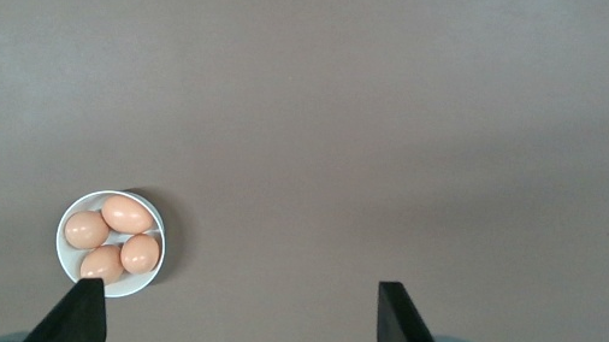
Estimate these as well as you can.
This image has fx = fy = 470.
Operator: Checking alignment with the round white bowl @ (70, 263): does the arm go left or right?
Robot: left
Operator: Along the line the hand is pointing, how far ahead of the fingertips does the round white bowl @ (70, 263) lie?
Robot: 33.4 cm
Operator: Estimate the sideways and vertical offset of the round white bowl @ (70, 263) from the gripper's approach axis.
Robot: 21.2 cm left and 13.4 cm down
